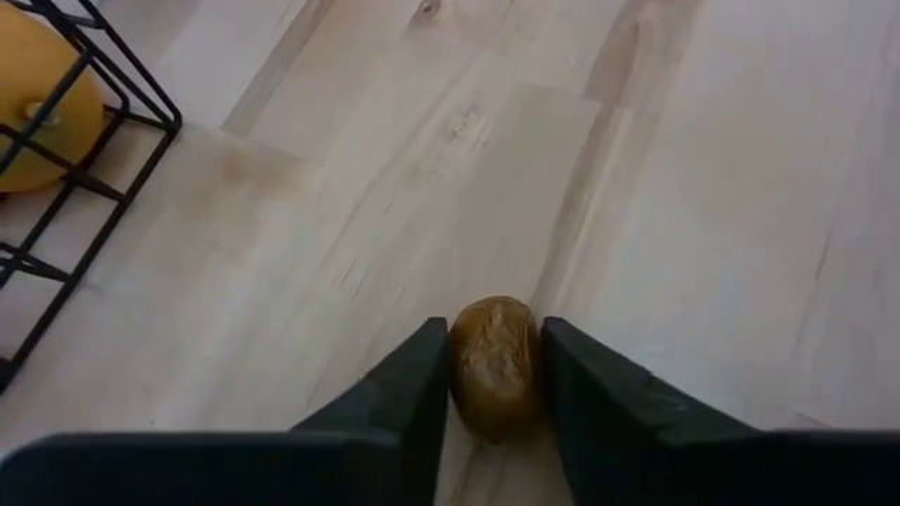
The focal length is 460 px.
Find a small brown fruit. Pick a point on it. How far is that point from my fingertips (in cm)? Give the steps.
Where the fingertips would meet: pixel (496, 337), depth ~ 11.0 cm
Small brown fruit: pixel (495, 342), depth ~ 9.7 cm
Ahead = object depth - fingertip depth = 9.7 - 11.0 = -1.3 cm
Right of the fingertips ~ -0.1 cm
Down from the fingertips ~ -0.1 cm
Distance = sqrt(ahead**2 + right**2 + down**2) = sqrt((-1.3)**2 + (-0.1)**2 + (-0.1)**2) = 1.3 cm
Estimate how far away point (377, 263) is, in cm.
12.5
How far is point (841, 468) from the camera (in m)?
0.035
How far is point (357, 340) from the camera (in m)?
0.119
